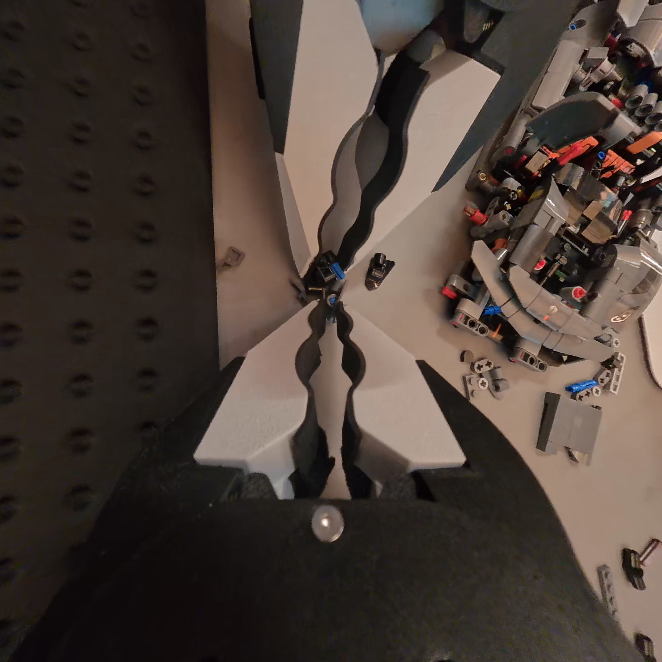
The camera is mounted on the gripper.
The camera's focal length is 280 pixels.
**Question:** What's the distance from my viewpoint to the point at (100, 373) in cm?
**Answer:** 11.5

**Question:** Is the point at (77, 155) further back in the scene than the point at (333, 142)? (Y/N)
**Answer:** Y

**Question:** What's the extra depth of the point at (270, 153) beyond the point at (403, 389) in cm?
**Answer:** 8.1

